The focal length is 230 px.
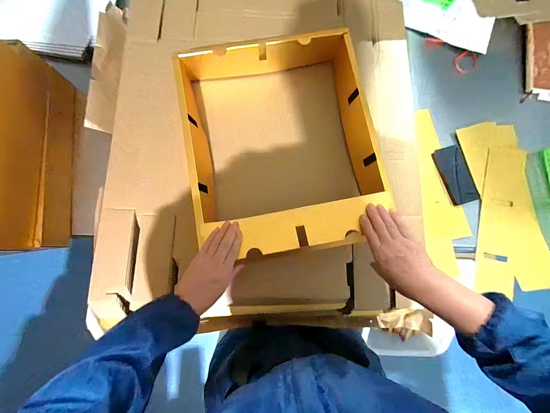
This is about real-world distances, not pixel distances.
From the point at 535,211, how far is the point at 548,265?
14.2 centimetres

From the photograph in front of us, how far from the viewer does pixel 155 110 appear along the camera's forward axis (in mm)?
553

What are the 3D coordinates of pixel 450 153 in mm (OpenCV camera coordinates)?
(500, -150, 669)

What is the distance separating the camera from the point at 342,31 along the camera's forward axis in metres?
0.50

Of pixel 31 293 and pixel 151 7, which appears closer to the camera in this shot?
pixel 151 7

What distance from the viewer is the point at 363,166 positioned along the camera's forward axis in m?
0.50

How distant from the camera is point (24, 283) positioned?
52.22 inches

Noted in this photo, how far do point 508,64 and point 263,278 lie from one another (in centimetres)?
92.3

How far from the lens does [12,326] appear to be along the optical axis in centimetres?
135.2

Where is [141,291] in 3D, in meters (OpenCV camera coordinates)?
(-0.273, 0.174, 0.478)

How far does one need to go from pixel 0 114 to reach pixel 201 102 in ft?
1.25

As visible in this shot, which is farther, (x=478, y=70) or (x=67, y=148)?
(x=478, y=70)

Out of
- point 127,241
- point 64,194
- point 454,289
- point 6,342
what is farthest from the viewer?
point 6,342

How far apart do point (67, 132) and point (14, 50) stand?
0.571 feet

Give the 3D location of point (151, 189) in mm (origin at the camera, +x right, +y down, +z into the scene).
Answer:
(-270, -37, 514)

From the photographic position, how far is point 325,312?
1.871 feet

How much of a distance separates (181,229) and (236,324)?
251mm

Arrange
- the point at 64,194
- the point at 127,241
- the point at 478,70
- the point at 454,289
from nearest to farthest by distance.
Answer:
1. the point at 454,289
2. the point at 127,241
3. the point at 64,194
4. the point at 478,70

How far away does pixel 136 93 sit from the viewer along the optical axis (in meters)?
0.56

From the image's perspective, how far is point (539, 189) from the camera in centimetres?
63.3

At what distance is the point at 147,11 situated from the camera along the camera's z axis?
1.965ft

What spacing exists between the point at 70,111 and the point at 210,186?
456 mm
